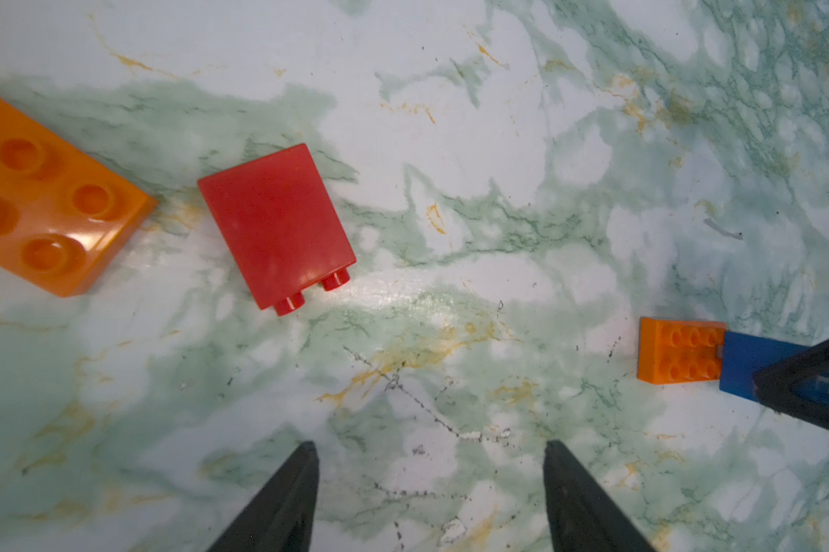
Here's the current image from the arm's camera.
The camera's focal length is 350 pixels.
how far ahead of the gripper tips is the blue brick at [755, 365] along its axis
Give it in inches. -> 3.1
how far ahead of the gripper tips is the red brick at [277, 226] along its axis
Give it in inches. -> 1.4
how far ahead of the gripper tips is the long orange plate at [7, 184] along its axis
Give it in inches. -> 0.9
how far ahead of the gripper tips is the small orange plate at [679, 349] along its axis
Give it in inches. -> 3.4
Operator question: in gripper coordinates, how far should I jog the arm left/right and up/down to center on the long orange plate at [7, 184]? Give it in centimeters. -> left 10.1 and up 6.5
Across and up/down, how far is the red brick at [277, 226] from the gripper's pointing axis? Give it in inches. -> left 1.7 and up 1.9
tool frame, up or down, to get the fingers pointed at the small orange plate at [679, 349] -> down
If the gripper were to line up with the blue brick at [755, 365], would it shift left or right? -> right
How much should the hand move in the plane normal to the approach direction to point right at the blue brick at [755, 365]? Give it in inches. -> right 6.9 and down 1.7
